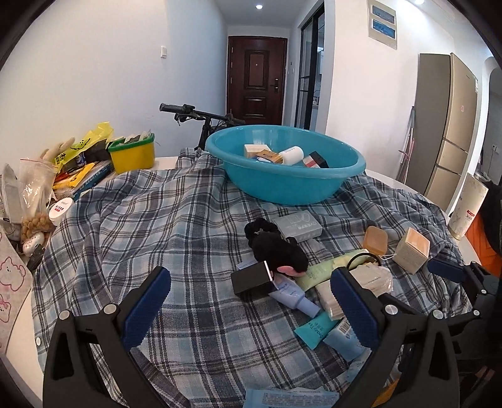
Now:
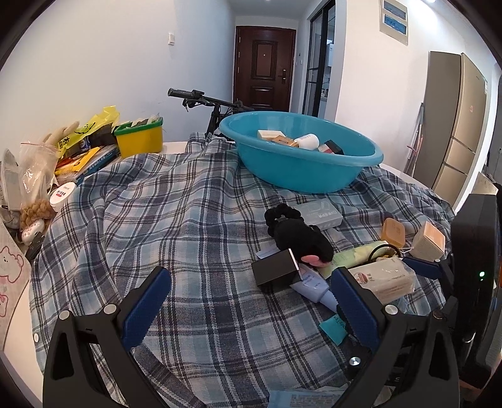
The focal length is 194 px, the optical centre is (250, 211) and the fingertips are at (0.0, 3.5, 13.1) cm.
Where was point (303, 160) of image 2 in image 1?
[283, 175]
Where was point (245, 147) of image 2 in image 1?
[228, 164]
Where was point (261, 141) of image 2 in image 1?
[243, 158]
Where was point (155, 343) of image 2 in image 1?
[144, 344]
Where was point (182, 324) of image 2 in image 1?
[168, 327]
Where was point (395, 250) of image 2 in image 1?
[374, 258]
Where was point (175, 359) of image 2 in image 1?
[162, 358]
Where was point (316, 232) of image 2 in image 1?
[292, 244]
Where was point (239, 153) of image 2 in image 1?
[226, 169]
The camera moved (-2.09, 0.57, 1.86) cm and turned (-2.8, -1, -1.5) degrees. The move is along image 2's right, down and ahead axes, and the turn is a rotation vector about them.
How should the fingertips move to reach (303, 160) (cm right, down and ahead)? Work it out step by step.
In image 1: (283, 175)
Lens distortion: too large to triangulate
Depth by eye: about 26.1 cm
Right of the camera: about 7.4 cm
Down from the camera: about -7.3 cm
From the fingertips = (right, down, depth) - fingertips = (7.4, -7.3, 26.1) - (0.0, 3.5, 13.1) = (7.4, -10.8, 13.0) cm
Is that point where the fingertips would close? no
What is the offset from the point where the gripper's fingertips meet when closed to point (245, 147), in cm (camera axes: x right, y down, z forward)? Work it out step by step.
In image 1: (228, 164)
Lens distortion: too large to triangulate
Depth by eye: about 31.2 cm
Right of the camera: about -0.9 cm
Down from the camera: about -10.9 cm
From the fingertips = (right, down, depth) - fingertips = (-0.9, -10.9, 31.2) - (0.0, 3.5, 13.1) = (-0.9, -14.4, 18.1) cm
Is that point where the fingertips would close? no
